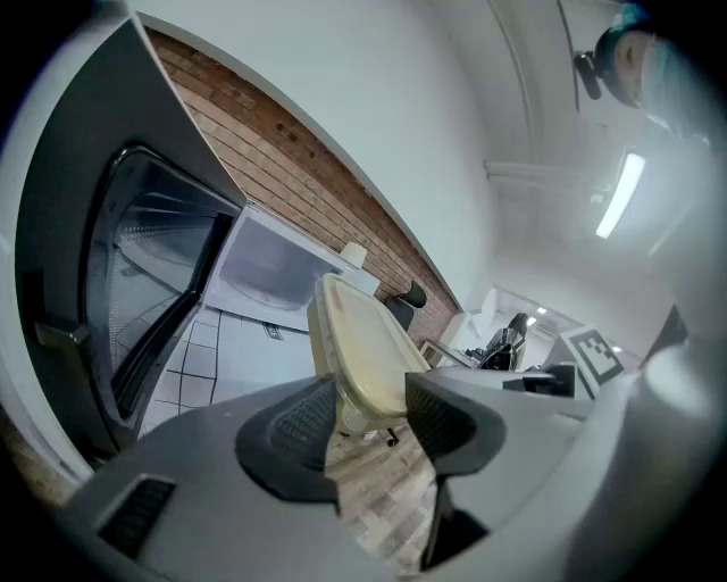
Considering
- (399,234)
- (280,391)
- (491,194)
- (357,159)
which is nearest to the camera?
(280,391)

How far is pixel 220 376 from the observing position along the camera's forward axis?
20.1 centimetres

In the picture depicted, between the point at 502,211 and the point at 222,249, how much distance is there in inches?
127.95

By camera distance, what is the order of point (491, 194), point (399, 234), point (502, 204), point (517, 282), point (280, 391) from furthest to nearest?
point (517, 282) → point (502, 204) → point (491, 194) → point (399, 234) → point (280, 391)

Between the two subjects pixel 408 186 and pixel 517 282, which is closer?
pixel 408 186

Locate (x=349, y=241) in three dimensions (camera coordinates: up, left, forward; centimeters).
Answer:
(28.8, 9.6, 98.2)

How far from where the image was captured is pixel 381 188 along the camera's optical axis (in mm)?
810

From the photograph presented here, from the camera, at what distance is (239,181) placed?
1.761 feet

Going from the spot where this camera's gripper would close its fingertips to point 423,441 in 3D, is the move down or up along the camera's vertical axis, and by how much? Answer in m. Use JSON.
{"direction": "down", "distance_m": 0.044}

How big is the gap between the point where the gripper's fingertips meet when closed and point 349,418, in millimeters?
43

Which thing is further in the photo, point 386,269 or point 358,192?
point 386,269

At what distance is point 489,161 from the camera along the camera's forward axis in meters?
1.35

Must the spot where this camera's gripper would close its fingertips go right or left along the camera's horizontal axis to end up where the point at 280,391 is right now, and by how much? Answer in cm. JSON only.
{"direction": "left", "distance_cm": 5.3}

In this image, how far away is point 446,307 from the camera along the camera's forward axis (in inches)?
93.08

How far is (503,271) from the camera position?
95.75 inches

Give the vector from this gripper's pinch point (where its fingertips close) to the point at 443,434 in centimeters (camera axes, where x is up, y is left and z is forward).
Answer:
(-2.2, -3.3, -4.0)

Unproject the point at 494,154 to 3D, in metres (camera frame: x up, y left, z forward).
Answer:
(1.636, -1.543, 1.432)

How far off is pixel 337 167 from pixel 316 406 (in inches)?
38.42

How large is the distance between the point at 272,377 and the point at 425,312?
189.9cm

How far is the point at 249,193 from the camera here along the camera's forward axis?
58.3 cm

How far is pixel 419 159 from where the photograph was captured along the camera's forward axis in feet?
2.86

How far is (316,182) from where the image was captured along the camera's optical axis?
73.5cm

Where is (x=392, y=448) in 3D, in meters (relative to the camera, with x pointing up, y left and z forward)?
(-1.266, -0.214, 1.077)

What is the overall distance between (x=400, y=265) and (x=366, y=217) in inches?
20.25

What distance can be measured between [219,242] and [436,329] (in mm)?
2653

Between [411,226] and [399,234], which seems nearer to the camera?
[411,226]

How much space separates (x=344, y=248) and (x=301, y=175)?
1.367 feet
